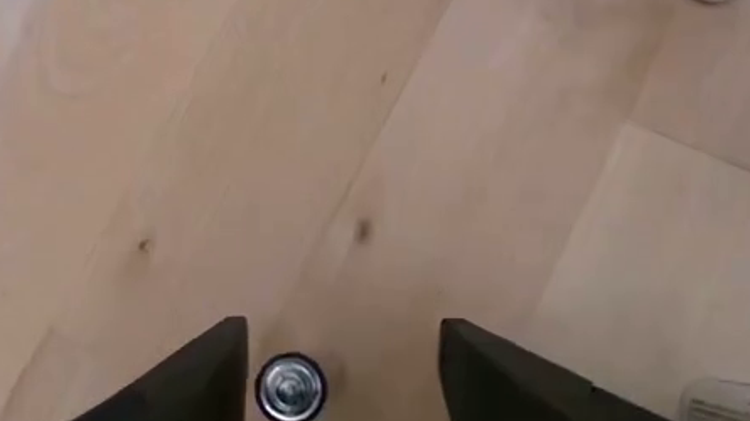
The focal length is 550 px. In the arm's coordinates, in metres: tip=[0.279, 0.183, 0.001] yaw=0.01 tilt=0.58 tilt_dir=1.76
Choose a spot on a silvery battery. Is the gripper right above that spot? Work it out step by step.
Silvery battery: pixel (725, 416)
Spot straight below the gripper: (356, 340)
Gap right in the picture ~ 0.071 m
Gap up in the picture ~ -0.016 m
Picture right, in the arm's axes = (cos(yaw), sin(yaw)) = (cos(0.01), sin(0.01)) = (1.000, 0.010)
Picture up, in the arm's axes = (-sin(yaw), cos(yaw)) = (-0.010, 1.000)
Move = gap right * picture right + gap up * picture up = 0.071 * (1.000, 0.010) + (-0.016) * (-0.010, 1.000) = (0.071, -0.015) m
Target = tip + move = (0.279, 0.183) + (0.071, -0.015) = (0.350, 0.168) m
Distance to move = sqrt(0.071**2 + (-0.015)**2) = 0.073 m
Lined up (within 0.02 m)? 0.073 >= 0.02, so no
